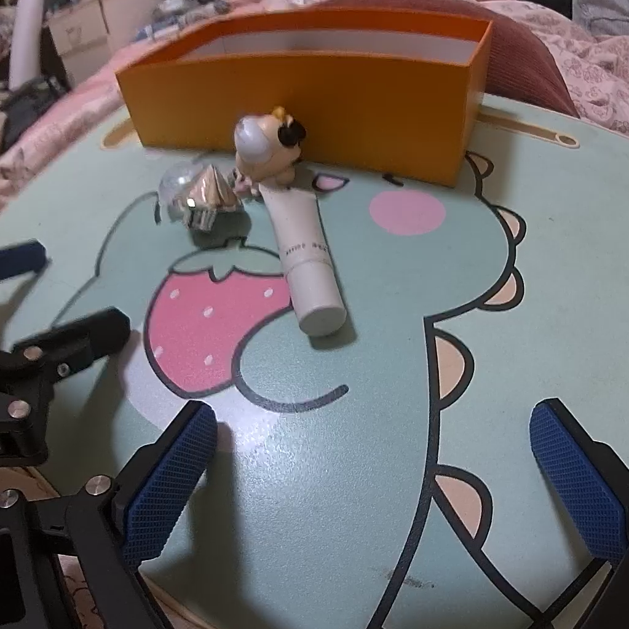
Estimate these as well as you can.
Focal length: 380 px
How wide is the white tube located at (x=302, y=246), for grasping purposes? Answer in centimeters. Roughly 1.8 centimeters
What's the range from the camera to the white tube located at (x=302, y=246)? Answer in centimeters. Roughly 13.9 centimeters
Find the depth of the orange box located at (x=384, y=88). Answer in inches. Roughly 6.1 inches
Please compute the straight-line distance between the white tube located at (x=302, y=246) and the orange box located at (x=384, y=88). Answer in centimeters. Roughly 8.5 centimeters
